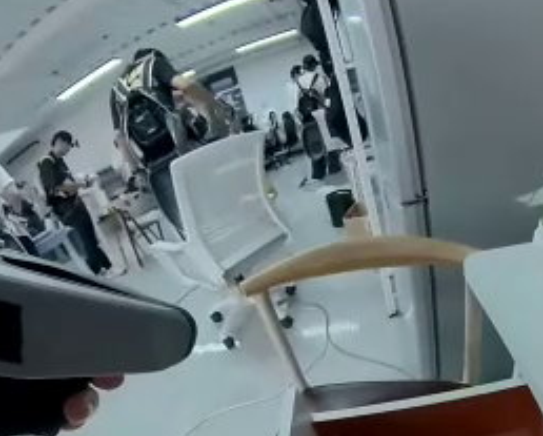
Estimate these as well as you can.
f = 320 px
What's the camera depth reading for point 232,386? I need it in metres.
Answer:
Close to 1.24 m.
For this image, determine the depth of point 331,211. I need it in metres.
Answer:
Looks like 2.62 m.
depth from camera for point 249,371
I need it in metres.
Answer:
Estimated at 1.29 m.
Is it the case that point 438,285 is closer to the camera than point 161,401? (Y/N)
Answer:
Y
